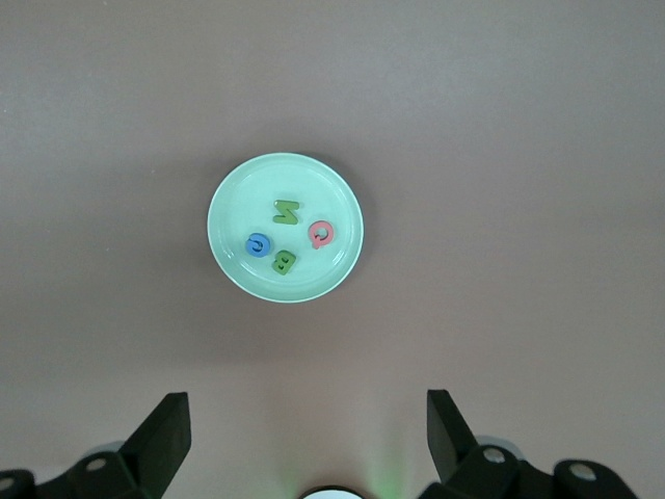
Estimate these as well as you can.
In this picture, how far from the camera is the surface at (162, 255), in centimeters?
approx. 55.0 cm
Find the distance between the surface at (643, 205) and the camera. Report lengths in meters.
approx. 0.524 m
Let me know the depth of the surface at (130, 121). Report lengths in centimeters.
approx. 49.4 cm
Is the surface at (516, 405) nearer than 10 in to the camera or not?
no
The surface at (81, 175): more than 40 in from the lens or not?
no
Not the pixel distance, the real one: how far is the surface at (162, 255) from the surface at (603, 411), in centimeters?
approx. 70.9 cm
